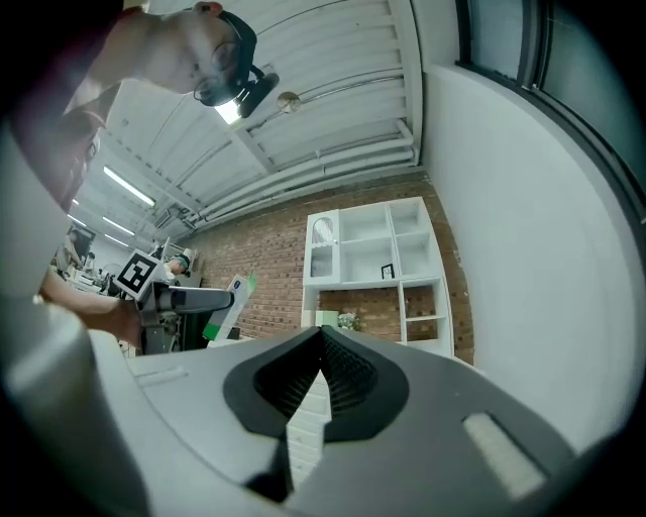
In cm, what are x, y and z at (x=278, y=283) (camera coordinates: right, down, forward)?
(-50.9, 31.4, 165.5)

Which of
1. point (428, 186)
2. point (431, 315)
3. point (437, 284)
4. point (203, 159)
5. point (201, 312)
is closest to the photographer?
point (201, 312)

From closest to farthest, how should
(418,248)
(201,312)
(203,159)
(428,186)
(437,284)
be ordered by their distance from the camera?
1. (201,312)
2. (437,284)
3. (418,248)
4. (428,186)
5. (203,159)

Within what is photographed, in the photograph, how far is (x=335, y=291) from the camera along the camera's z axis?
1.382 metres

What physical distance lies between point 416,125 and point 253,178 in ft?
7.600

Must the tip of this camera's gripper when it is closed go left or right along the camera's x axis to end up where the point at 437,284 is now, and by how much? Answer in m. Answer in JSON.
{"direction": "right", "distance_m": 0.798}

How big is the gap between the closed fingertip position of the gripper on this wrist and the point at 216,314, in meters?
0.176

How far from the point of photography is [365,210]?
1274 mm

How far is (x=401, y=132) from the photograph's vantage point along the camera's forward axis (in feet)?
4.515

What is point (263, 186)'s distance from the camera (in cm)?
197.2

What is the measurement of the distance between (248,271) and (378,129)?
238.0 cm

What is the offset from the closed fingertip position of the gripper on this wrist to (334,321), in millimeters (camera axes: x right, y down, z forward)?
(93, 458, 1008)

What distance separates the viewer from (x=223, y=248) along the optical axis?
2.320 m

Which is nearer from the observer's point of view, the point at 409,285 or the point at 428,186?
the point at 409,285

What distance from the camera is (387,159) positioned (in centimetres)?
137.5

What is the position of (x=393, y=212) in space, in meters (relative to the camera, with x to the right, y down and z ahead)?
(0.621, -0.381, 1.263)

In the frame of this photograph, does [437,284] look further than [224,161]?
No

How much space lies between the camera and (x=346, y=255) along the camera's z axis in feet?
4.457

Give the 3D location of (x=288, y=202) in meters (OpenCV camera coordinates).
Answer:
(-0.509, -0.764, 2.106)

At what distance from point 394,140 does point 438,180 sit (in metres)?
0.599

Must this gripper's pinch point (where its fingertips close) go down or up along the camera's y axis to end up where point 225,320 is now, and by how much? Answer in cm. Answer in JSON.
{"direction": "down", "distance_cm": 4.5}

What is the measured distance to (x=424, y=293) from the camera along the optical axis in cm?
109.5

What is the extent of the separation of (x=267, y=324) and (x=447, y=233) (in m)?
2.021

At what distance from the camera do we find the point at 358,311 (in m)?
1.243

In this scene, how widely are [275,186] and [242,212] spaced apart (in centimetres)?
100.2

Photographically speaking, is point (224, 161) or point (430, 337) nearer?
point (430, 337)

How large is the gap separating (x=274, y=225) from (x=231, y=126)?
1.338 metres
